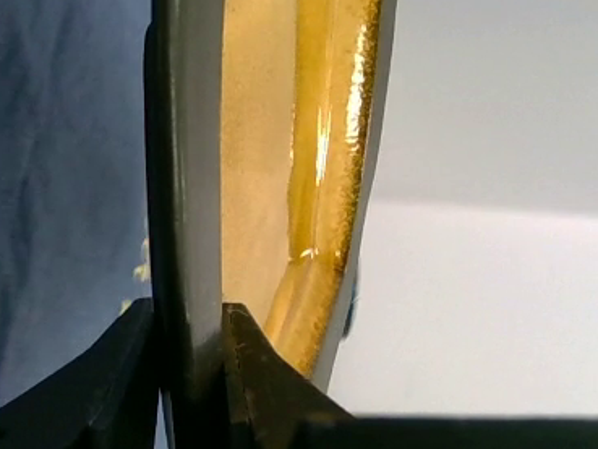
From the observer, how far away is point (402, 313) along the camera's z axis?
1.016 m

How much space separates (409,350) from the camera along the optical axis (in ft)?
3.281

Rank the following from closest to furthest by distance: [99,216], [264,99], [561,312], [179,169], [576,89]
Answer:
[179,169]
[264,99]
[99,216]
[576,89]
[561,312]

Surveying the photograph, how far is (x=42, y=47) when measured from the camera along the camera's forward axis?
0.246 meters

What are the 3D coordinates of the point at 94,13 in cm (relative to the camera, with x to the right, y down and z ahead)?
(-9.4, -9.7, 28.4)

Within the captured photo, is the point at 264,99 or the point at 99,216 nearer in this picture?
the point at 264,99

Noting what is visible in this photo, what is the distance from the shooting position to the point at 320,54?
21.8cm

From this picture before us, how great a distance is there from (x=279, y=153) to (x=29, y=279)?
0.122 meters

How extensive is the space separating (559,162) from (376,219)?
312mm

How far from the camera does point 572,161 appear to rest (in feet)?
2.677

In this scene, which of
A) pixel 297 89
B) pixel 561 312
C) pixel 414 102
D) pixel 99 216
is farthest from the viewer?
pixel 561 312

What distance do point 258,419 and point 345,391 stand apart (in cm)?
95.3

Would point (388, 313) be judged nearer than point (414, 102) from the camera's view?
No

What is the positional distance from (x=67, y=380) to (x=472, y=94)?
0.663 metres

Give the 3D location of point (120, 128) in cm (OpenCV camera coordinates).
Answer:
(-9.1, -4.9, 31.7)

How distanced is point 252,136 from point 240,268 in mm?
41

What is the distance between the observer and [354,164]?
0.246 m

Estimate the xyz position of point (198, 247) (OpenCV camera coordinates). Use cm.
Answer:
(-1.7, 0.4, 10.4)

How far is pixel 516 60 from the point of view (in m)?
0.632

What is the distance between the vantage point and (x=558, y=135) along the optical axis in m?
0.761

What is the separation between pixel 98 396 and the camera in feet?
0.279

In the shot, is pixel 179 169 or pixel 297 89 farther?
pixel 297 89

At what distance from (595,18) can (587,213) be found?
0.455m
